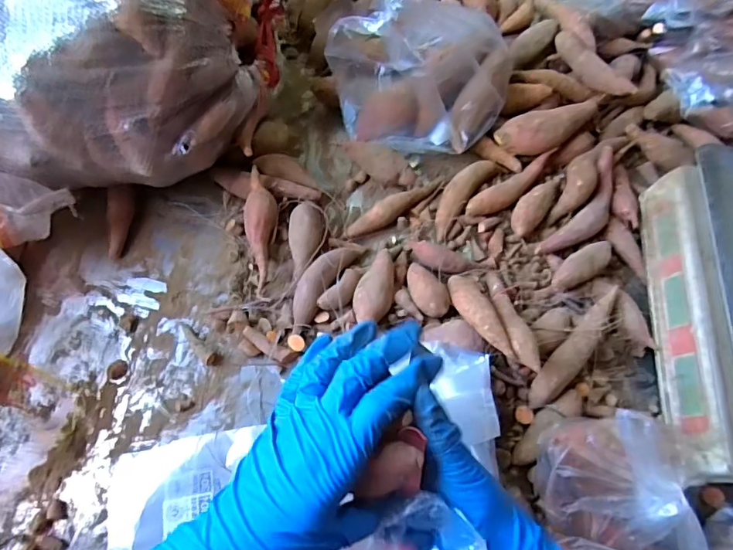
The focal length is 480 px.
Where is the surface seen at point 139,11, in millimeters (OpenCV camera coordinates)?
(-188, -218, 398)

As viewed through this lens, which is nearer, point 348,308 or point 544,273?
point 348,308

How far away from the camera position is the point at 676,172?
53.1 cm

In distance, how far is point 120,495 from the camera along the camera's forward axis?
1.370 ft

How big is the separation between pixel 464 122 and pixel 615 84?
0.214m

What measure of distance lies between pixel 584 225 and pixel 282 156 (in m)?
0.354

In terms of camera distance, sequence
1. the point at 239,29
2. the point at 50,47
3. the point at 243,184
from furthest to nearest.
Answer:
the point at 243,184 → the point at 239,29 → the point at 50,47

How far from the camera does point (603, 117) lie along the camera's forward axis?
0.670m

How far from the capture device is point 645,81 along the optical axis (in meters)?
0.700

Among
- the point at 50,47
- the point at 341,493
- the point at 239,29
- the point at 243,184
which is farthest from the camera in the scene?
the point at 243,184

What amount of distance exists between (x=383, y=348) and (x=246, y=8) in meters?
0.380

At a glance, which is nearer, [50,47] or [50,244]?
[50,47]

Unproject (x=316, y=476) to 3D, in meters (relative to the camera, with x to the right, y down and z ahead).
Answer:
(-0.026, 0.105, 0.250)

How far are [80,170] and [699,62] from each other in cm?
74.3

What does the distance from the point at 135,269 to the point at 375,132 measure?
31.9 centimetres

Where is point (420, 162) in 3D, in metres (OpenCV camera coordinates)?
(0.069, -0.145, 0.618)

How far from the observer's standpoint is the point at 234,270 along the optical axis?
0.520 metres

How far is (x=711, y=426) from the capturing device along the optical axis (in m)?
0.415

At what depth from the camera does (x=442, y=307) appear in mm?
489

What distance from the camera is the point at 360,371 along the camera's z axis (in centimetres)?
28.1

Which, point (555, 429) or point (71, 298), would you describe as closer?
point (555, 429)

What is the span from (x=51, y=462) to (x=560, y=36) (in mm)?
763

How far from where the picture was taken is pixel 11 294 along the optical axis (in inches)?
16.44
